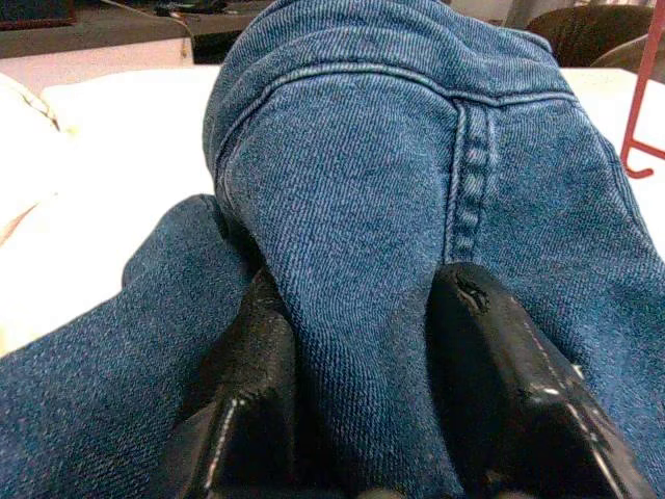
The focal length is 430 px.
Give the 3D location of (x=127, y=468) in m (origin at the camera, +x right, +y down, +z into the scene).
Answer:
(-0.034, 0.035, 0.067)

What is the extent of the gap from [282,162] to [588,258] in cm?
7.9

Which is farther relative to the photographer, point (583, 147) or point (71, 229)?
point (71, 229)

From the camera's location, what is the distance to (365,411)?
0.228 feet

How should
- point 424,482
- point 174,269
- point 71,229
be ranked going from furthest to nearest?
1. point 71,229
2. point 174,269
3. point 424,482

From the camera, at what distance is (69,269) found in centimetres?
17.6

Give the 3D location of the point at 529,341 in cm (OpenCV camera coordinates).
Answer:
(3.0, 1.5, 6.6)

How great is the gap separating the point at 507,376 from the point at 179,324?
0.203 ft

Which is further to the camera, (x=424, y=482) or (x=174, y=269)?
(x=174, y=269)

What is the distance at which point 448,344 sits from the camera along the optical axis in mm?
82

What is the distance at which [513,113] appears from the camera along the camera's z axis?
11.1cm

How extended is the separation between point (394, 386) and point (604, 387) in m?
0.050

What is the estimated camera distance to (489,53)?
0.383ft

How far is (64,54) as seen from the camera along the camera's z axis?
36.02 inches

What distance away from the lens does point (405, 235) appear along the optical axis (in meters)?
0.091

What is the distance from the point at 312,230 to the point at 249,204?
16 mm

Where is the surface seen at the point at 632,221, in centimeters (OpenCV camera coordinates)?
(7.4, -0.7, 10.5)

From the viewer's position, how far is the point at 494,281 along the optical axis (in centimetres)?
8.4

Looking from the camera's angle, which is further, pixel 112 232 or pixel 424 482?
pixel 112 232

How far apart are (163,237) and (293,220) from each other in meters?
0.053

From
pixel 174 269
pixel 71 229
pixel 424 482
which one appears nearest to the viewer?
pixel 424 482

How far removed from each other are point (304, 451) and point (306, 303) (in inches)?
1.03

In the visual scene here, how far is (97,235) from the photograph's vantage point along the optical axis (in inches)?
7.80
